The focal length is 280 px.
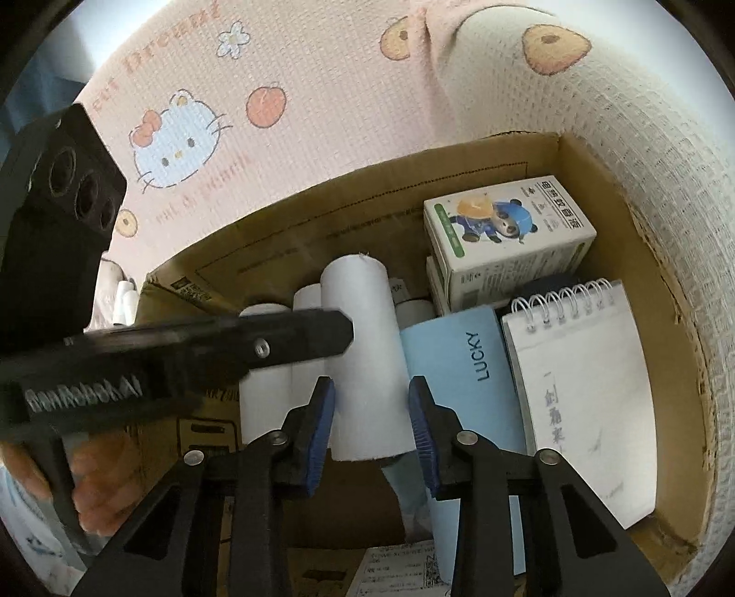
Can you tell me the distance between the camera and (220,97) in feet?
0.946

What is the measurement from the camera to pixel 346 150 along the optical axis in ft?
1.218

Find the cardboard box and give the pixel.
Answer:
[597, 183]

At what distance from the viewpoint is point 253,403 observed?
154 mm

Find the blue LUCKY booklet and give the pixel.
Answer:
[464, 367]

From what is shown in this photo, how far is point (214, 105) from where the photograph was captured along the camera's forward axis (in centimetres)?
29.5

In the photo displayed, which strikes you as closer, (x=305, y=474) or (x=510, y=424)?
(x=305, y=474)

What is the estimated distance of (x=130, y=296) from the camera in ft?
1.461

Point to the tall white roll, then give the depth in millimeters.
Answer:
(362, 349), 139 millimeters

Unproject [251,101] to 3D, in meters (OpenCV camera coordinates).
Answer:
(-0.171, -0.310, 0.307)

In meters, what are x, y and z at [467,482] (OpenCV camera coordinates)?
(0.027, 0.046, 0.063)

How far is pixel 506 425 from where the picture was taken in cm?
11.6

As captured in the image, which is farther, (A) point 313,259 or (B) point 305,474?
(A) point 313,259

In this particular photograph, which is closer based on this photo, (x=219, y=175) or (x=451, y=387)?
(x=451, y=387)

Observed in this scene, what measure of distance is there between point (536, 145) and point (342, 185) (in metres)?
0.121

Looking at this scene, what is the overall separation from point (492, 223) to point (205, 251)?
174 millimetres

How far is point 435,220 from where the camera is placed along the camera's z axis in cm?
13.9

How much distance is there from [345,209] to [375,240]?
31mm

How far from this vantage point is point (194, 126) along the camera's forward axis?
12.22 inches

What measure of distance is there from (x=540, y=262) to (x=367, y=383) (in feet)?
0.358
